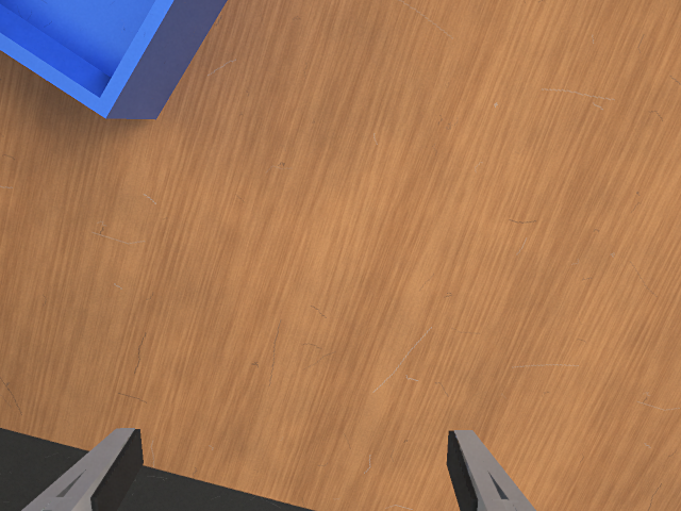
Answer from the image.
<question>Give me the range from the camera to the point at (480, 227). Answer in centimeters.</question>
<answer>I'd estimate 26 cm.</answer>
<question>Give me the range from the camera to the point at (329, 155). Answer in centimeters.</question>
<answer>I'd estimate 25 cm.</answer>
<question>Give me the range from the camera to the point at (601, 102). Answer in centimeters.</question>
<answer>I'd estimate 25 cm.</answer>
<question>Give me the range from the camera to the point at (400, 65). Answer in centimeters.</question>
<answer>I'd estimate 24 cm.</answer>
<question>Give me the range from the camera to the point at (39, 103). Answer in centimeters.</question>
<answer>I'd estimate 24 cm.</answer>
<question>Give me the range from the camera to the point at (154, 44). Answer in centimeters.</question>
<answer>I'd estimate 19 cm.</answer>
